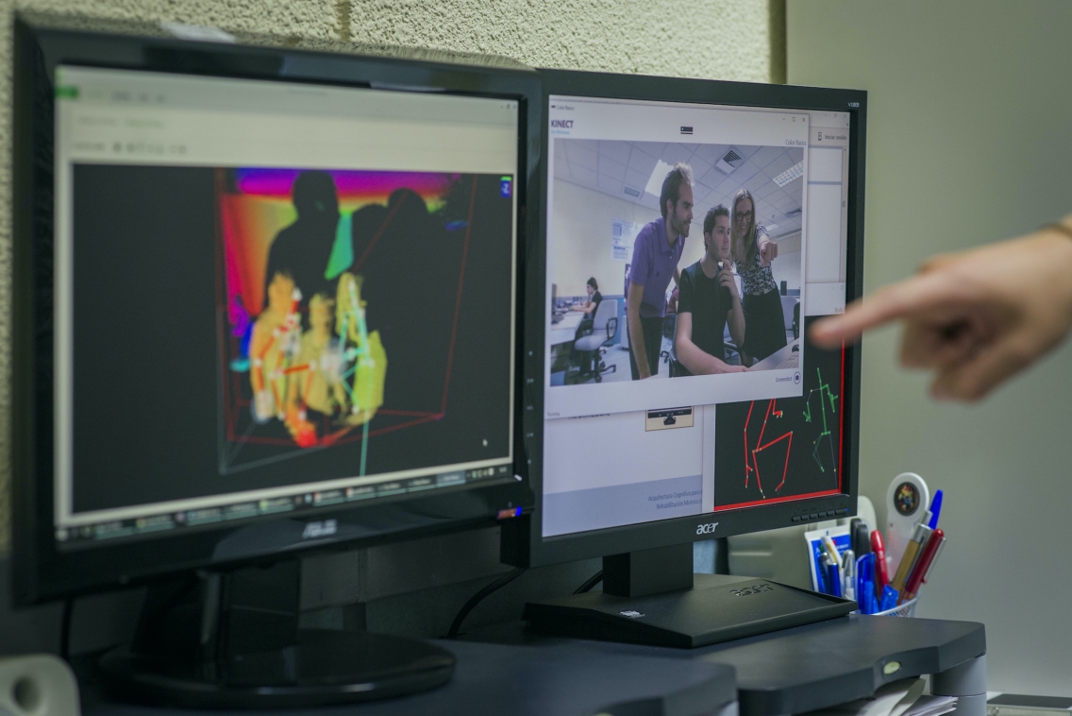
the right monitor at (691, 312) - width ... 0.33 meters
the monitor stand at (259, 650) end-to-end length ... 0.21 meters
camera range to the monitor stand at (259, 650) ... 1.04 meters
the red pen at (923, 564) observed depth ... 1.36 meters
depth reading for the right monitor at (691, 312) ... 1.22 meters
